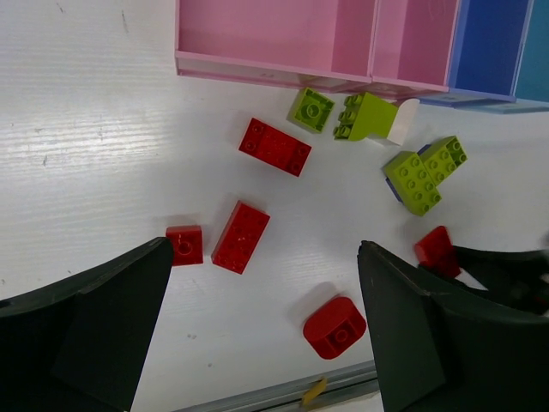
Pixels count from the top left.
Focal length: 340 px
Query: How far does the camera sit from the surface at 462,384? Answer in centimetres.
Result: 7
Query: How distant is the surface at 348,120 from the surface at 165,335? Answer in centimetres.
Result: 28
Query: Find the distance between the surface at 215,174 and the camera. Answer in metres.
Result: 0.32
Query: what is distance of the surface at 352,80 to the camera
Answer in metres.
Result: 0.26
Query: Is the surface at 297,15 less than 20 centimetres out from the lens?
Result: No
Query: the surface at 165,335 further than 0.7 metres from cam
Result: No
